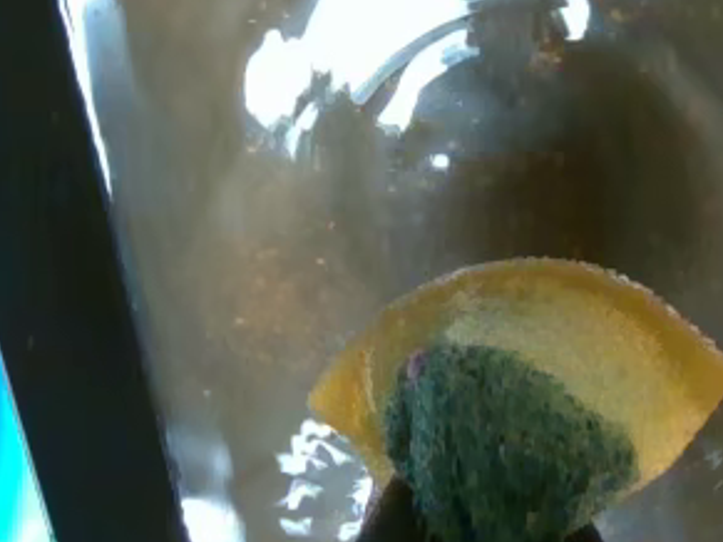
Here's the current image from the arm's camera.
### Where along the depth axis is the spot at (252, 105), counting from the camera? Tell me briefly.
Measured from the camera, the spot at (252, 105) is 0.179m away.

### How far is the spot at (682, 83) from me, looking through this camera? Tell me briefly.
The spot at (682, 83) is at a depth of 0.158m.

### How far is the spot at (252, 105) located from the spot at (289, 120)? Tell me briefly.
distance from the spot at (252, 105) to the spot at (289, 120) is roughly 0.009m

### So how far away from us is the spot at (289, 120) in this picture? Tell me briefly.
Along the camera's viewing axis, the spot at (289, 120) is 0.179m out.

